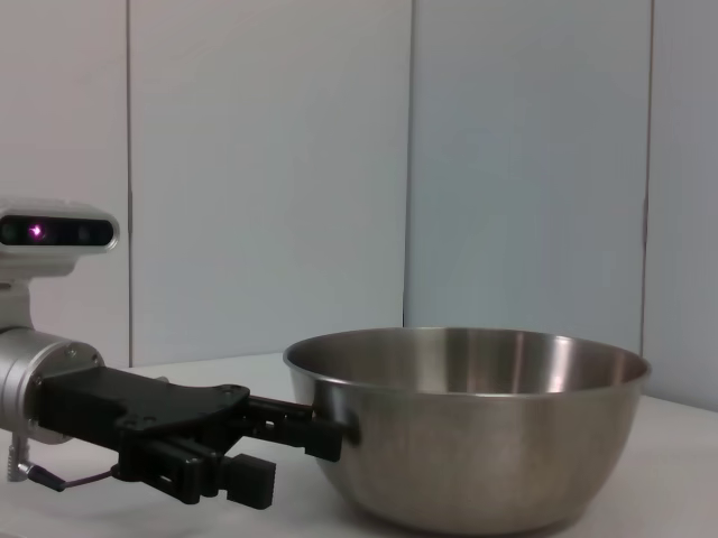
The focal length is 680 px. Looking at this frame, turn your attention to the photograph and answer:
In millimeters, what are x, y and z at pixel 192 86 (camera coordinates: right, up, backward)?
(-214, 226, -839)

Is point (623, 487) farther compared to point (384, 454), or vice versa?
point (623, 487)

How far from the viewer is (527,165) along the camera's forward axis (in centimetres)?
84.5

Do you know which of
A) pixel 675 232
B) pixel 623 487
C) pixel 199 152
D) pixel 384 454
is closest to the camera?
pixel 384 454

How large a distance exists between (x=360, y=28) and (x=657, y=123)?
0.43 metres

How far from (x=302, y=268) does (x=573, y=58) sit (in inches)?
17.11

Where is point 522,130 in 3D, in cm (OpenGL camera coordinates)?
(19.4, 17.5, -85.2)

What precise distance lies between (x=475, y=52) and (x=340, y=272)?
35.2 centimetres

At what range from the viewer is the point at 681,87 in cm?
68.7

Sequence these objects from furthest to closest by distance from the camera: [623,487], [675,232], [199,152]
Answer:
1. [199,152]
2. [675,232]
3. [623,487]

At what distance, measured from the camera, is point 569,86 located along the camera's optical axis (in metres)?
0.79

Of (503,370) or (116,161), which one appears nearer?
(503,370)

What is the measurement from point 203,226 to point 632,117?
1.704 feet

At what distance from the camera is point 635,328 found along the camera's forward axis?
0.74 m

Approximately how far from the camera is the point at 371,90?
3.177ft

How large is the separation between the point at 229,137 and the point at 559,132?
1.335ft

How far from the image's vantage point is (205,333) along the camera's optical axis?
0.88 m

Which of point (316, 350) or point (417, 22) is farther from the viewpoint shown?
point (417, 22)

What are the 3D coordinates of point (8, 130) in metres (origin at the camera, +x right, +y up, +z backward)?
(-0.388, 0.152, -0.743)

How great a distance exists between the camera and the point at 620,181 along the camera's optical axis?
74.1cm

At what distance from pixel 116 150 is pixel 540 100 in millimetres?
508

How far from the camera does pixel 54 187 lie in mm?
773

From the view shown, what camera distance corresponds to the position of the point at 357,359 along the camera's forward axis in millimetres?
520
